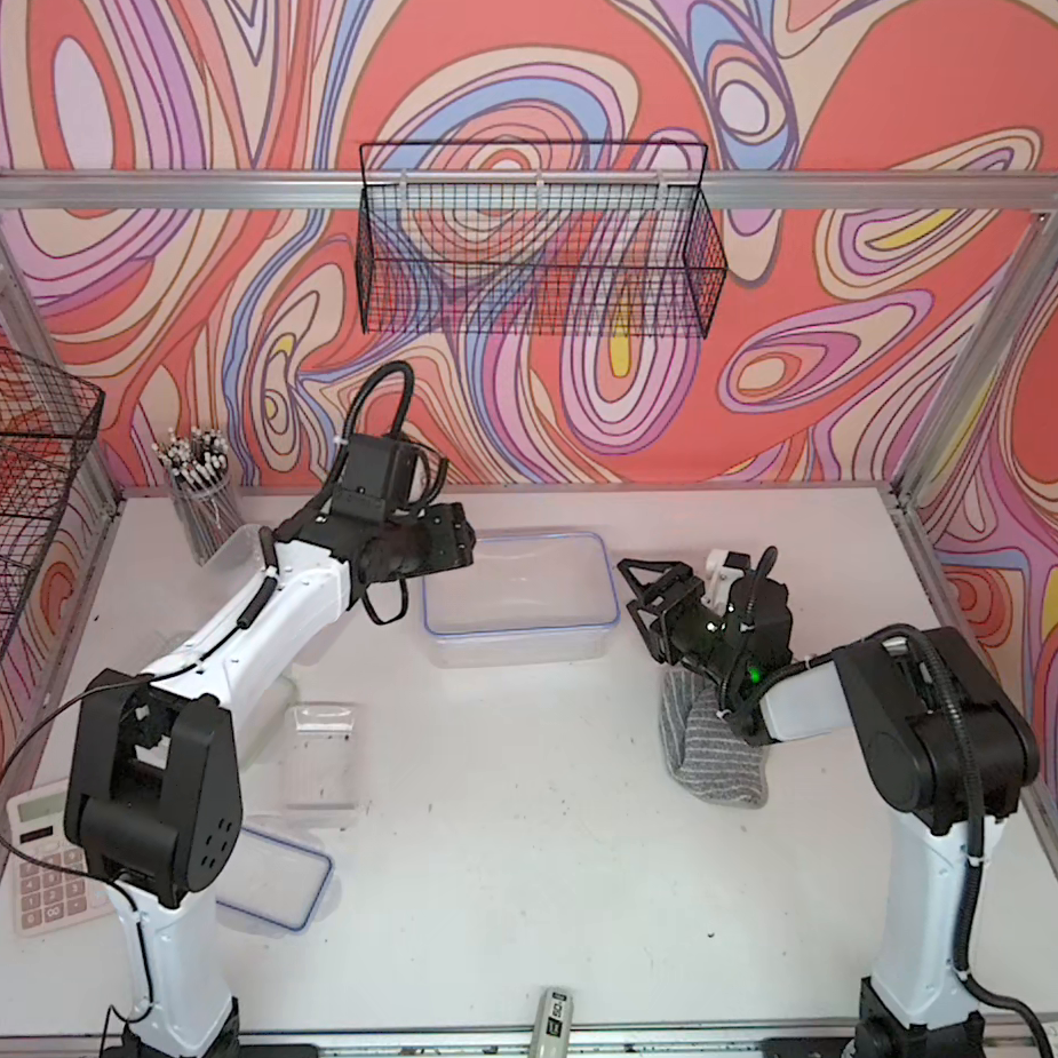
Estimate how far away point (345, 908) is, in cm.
85.2
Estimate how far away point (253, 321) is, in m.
1.061
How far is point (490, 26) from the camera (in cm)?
82.4
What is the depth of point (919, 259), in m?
0.998
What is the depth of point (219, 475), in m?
1.030
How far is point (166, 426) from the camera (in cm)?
117.3
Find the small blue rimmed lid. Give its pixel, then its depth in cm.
(273, 881), 87.2 cm
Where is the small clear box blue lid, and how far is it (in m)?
(317, 776), 0.949 m
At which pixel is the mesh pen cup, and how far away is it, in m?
(196, 461), 1.007 m
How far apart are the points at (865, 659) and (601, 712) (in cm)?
41.6
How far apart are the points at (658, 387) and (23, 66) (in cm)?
80.3
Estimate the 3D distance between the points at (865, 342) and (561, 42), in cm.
54.7
